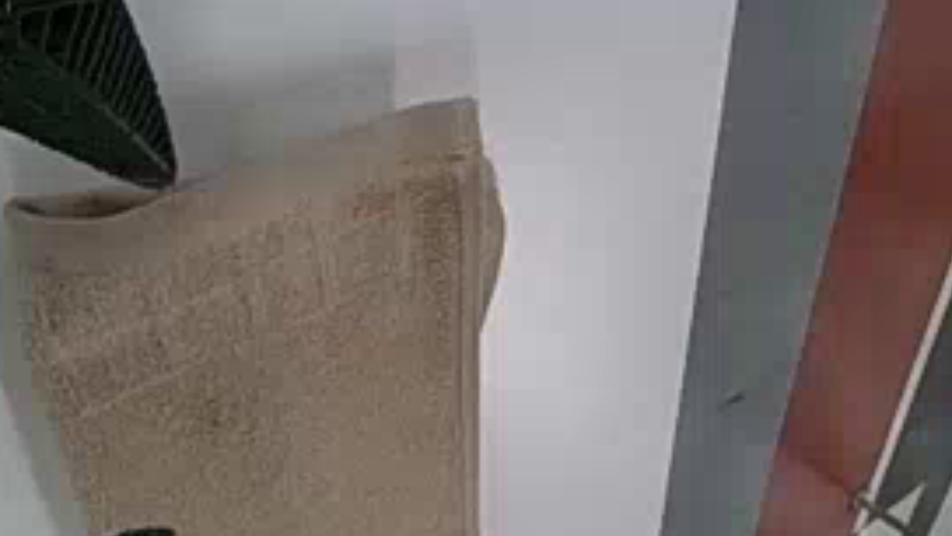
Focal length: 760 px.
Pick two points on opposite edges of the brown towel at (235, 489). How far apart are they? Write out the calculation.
Real size ~ 16.3 cm
Edges: (92, 523), (474, 435)
Size in pixels = sqrt((474 - 92)**2 + (523 - 435)**2) = 392 px
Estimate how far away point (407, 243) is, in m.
0.284
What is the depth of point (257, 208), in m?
0.244
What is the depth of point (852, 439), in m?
2.894
